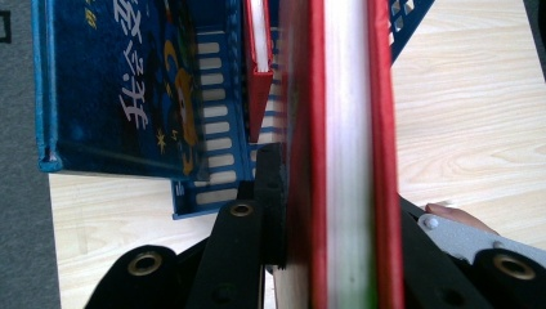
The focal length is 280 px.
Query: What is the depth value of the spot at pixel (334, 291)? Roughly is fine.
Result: Roughly 5 cm
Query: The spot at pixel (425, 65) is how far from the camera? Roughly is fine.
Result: Roughly 46 cm
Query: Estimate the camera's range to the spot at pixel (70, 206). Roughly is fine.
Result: Roughly 36 cm
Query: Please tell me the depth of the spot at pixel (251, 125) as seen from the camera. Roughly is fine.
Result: Roughly 28 cm
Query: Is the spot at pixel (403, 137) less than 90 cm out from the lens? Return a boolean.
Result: True
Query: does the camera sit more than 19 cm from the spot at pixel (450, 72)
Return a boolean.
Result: True
